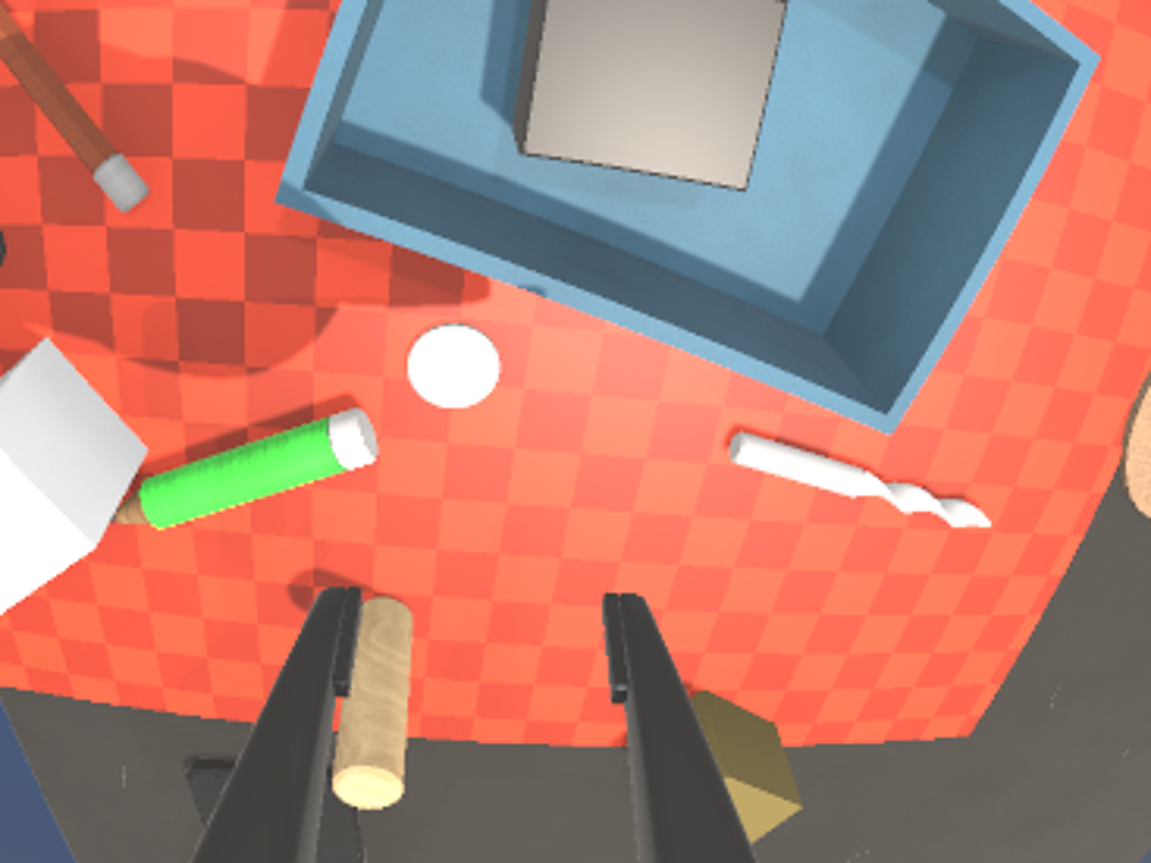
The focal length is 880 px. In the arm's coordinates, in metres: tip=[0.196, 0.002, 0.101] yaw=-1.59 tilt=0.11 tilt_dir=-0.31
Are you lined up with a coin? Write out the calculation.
Coin: pixel (453, 365)
Going straight down, the gripper lands at: (475, 365)
Offset right in the image: about -0.006 m
Offset up in the image: about 0.000 m
Image right, in the arm's axes = (cos(yaw), sin(yaw)) = (cos(-1.59), sin(-1.59)) = (-0.019, -1.000)
Image up, in the arm's axes = (-sin(yaw), cos(yaw)) = (1.000, -0.019)
Move = offset right * image right + offset up * image up = -0.006 * (-0.019, -1.000) + 0.000 * (1.000, -0.019) = (0.000, 0.006) m
Target = tip + move = (0.196, 0.002) + (0.000, 0.006) = (0.196, 0.008) m
Length of the move = sqrt(0.000^2 + 0.006^2) = 0.006 m
Lined up (within 0.02 m)? 0.006 < 0.02, so yes
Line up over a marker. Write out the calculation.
Marker: pixel (252, 472)
Going straight down, the gripper lands at: (475, 365)
Offset right in the image: about -0.060 m
Offset up in the image: about -0.026 m
Image right, in the arm's axes = (cos(yaw), sin(yaw)) = (cos(-1.59), sin(-1.59)) = (-0.019, -1.000)
Image up, in the arm's axes = (-sin(yaw), cos(yaw)) = (1.000, -0.019)
Move = offset right * image right + offset up * image up = -0.060 * (-0.019, -1.000) + (-0.026) * (1.000, -0.019) = (-0.025, 0.060) m
Target = tip + move = (0.196, 0.002) + (-0.025, 0.060) = (0.171, 0.062) m
Length of the move = sqrt((-0.025)^2 + 0.060^2) = 0.065 m
Lined up to begin with (within 0.02 m)? 0.065 >= 0.02, so no
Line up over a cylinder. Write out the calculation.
Cylinder: pixel (374, 710)
Going straight down, the gripper lands at: (475, 365)
Offset right in the image: about -0.026 m
Offset up in the image: about -0.082 m
Image right, in the arm's axes = (cos(yaw), sin(yaw)) = (cos(-1.59), sin(-1.59)) = (-0.019, -1.000)
Image up, in the arm's axes = (-sin(yaw), cos(yaw)) = (1.000, -0.019)
Move = offset right * image right + offset up * image up = -0.026 * (-0.019, -1.000) + (-0.082) * (1.000, -0.019) = (-0.082, 0.028) m
Target = tip + move = (0.196, 0.002) + (-0.082, 0.028) = (0.114, 0.030) m
Length of the move = sqrt((-0.082)^2 + 0.028^2) = 0.087 m
Lined up to begin with (within 0.02 m)? 0.087 >= 0.02, so no
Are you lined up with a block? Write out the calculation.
Block: pixel (644, 70)
Going straight down, the gripper lands at: (475, 365)
Offset right in the image: about 0.032 m
Offset up in the image: about 0.081 m
Image right, in the arm's axes = (cos(yaw), sin(yaw)) = (cos(-1.59), sin(-1.59)) = (-0.019, -1.000)
Image up, in the arm's axes = (-sin(yaw), cos(yaw)) = (1.000, -0.019)
Move = offset right * image right + offset up * image up = 0.032 * (-0.019, -1.000) + 0.081 * (1.000, -0.019) = (0.080, -0.034) m
Target = tip + move = (0.196, 0.002) + (0.080, -0.034) = (0.276, -0.032) m
Length of the move = sqrt(0.080^2 + (-0.034)^2) = 0.087 m
Lined up (within 0.02 m)? 0.087 >= 0.02, so no
